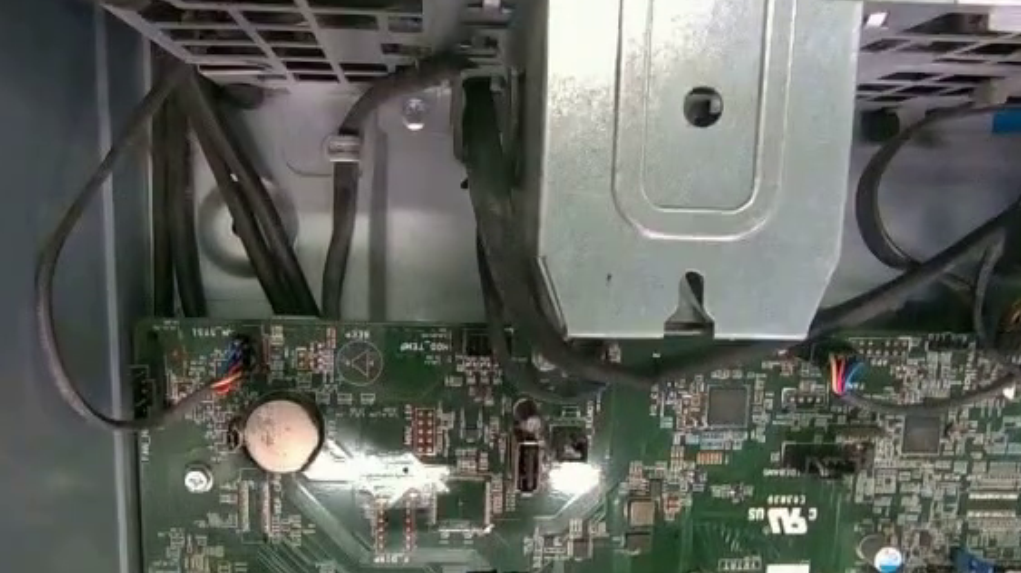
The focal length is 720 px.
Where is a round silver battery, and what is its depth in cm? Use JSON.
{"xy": [283, 428], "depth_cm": 18.9}
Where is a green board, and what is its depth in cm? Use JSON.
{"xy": [427, 499], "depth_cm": 20.1}
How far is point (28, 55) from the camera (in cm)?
14.3
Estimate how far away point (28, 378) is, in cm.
14.6
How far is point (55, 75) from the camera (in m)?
0.153
